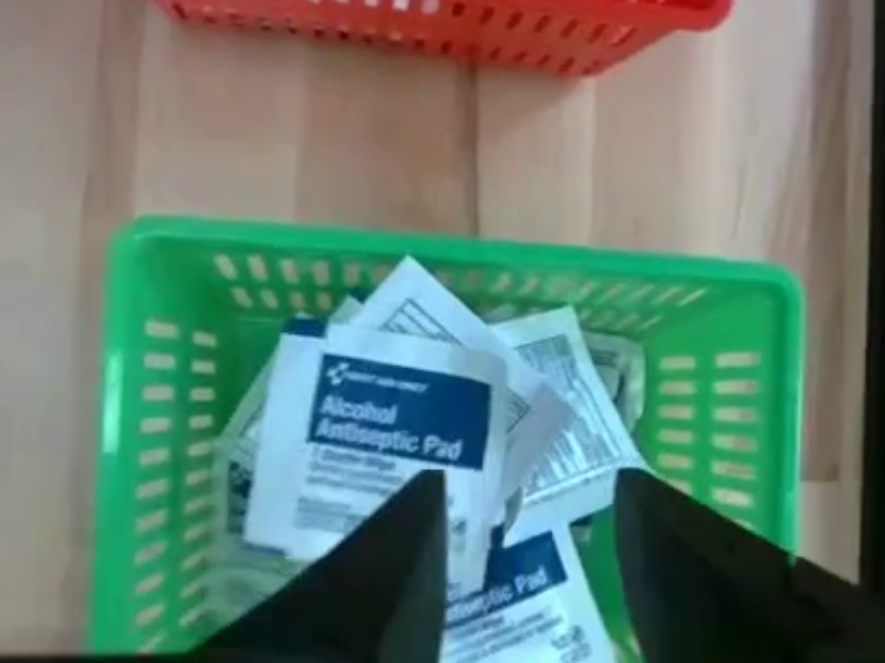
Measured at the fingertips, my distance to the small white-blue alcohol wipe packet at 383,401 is 5.1 cm.
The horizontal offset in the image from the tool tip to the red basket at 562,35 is 1.1 cm right.
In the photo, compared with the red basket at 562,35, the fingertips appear lower.
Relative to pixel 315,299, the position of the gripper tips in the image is lower.
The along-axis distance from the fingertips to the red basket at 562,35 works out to 10.3 cm.
